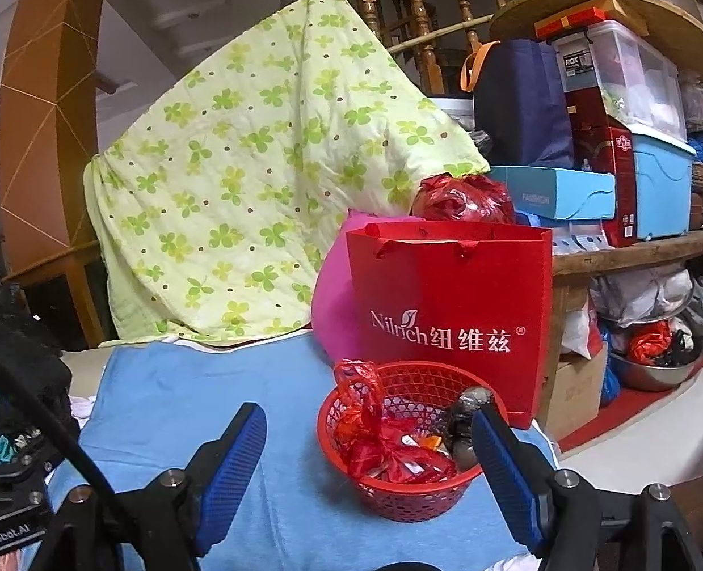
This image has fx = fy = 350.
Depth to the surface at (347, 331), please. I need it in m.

0.752 m.

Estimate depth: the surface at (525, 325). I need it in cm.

44.6 cm.

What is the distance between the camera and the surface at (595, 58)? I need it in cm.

65.2 cm.

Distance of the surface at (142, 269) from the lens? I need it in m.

1.090 m.

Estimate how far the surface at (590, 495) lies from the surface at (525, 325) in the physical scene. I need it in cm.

42.2 cm.

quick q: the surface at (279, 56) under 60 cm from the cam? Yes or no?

No.

